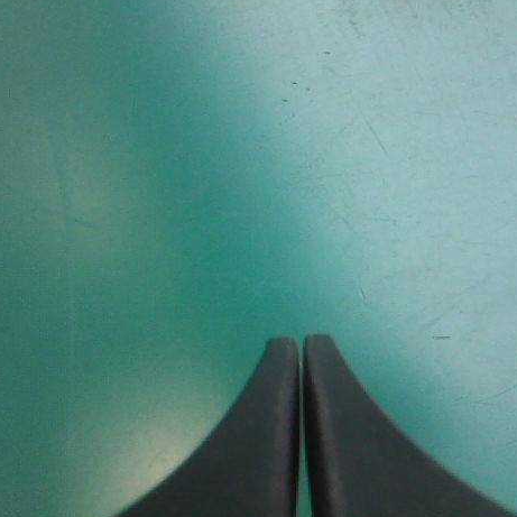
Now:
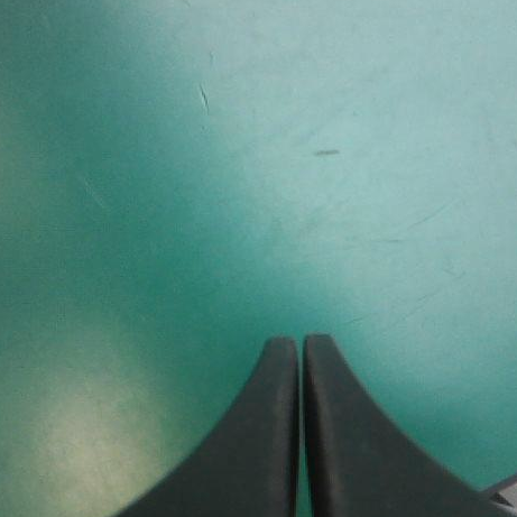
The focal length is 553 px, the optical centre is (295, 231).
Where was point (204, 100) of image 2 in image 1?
[363, 299]
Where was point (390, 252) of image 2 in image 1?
[487, 413]
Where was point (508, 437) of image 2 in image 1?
out of view
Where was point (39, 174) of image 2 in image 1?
[259, 341]
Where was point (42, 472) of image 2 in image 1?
out of view
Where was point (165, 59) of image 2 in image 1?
[338, 271]
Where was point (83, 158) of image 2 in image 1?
[286, 333]
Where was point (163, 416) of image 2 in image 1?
hidden
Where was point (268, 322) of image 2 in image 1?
hidden
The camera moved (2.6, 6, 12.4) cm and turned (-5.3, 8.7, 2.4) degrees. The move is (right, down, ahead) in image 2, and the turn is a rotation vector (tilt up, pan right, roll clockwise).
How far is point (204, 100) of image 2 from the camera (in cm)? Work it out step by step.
Same point in image 1: (363, 299)
Lens distortion: small
With the camera's turn undone = (363, 299) rotated by (5.3, -8.7, -2.4) degrees = (280, 246)
Parallax in y = 246 - 100 = 146 px
Pixels from centre = 246 - 231 = 15 px
Depth = (focal length * move down - pixels from centre * move ahead) / parallax = (553 * 6 - 15 * 12.4) / 146 = (3318 - 186) / 146 = 3132 / 146 = 21.5 cm
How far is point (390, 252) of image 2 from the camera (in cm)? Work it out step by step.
Same point in image 1: (487, 413)
Lens distortion: small
With the camera's turn undone = (487, 413) rotated by (5.3, -8.7, -2.4) degrees = (399, 346)
Parallax in y = 346 - 252 = 94 px
Pixels from centre = 346 - 231 = 115 px
Depth = (focal length * move down - pixels from centre * move ahead) / parallax = (553 * 6 - 115 * 12.4) / 94 = (3318 - 1426) / 94 = 1892 / 94 = 20.1 cm
